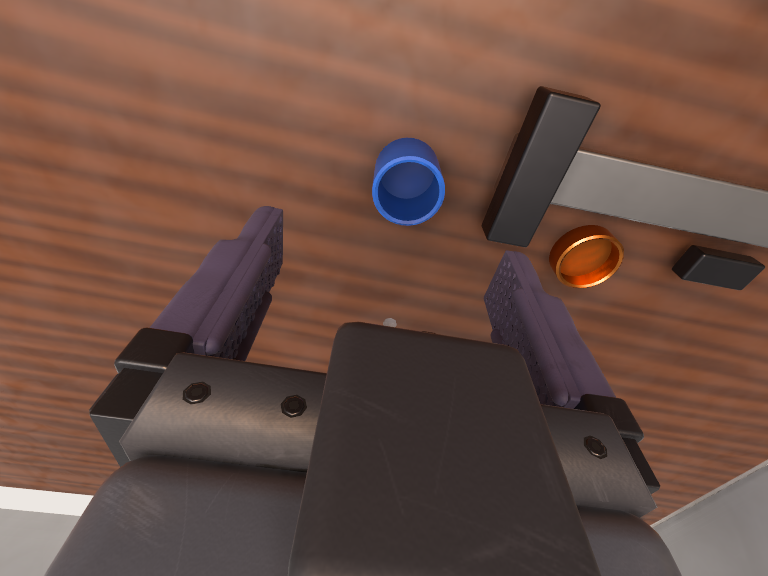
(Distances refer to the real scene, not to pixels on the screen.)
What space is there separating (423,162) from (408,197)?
0.152 ft

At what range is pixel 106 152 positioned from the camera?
0.219 metres

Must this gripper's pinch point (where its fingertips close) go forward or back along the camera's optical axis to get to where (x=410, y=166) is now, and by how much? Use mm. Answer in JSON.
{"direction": "forward", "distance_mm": 59}

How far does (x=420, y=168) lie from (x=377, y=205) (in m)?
0.042

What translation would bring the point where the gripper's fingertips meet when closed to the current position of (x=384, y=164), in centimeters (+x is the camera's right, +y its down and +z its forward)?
(-0.3, -5.1, 3.0)

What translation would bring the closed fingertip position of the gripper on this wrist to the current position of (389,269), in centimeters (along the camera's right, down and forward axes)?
(0.1, 0.0, 11.0)

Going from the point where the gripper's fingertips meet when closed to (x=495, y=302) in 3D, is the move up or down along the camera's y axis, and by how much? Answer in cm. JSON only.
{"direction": "down", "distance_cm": 2.0}

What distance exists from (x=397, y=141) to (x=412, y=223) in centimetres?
4.9

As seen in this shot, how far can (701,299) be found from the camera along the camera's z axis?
0.913 feet

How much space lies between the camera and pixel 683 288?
272mm

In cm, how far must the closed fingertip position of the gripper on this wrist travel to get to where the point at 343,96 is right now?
10.4

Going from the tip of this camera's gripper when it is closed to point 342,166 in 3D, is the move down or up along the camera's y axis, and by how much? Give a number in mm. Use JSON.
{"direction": "up", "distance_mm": 62}

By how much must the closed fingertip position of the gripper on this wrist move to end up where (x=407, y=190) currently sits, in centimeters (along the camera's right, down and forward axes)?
(1.2, -4.8, 6.9)

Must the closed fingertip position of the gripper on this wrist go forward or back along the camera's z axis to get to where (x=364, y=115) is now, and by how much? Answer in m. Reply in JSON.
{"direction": "forward", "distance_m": 0.045}

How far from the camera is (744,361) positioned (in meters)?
0.321

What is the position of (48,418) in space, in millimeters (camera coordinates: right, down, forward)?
(-387, 150, 408)

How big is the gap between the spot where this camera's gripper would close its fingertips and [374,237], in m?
0.097

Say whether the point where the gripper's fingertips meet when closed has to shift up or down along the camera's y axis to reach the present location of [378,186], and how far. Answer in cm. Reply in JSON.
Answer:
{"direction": "up", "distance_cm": 4.5}

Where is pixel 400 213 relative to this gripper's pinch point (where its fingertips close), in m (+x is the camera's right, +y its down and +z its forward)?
(0.007, -0.031, 0.054)

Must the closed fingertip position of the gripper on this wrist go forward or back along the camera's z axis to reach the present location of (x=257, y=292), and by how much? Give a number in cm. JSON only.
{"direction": "back", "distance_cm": 3.1}
